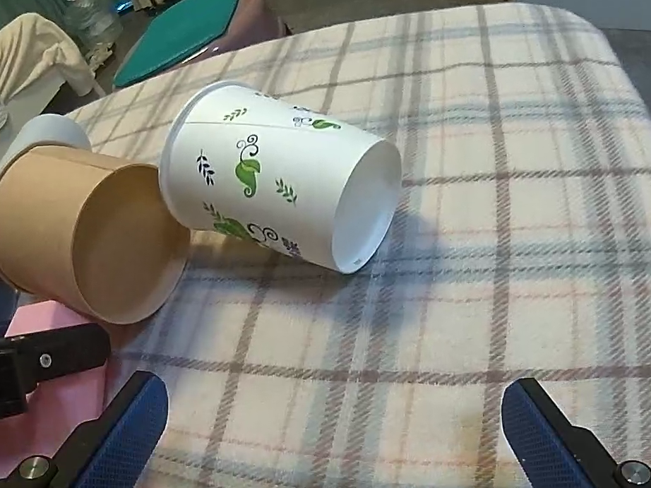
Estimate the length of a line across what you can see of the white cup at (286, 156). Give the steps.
Actual span ~ 5.4 cm
Edges: (255, 241), (305, 108)
Span in pixels = sqrt((305 - 255)**2 + (241 - 108)**2) = 142 px
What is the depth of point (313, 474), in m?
0.14
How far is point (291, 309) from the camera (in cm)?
17.8
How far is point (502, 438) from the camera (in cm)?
12.5
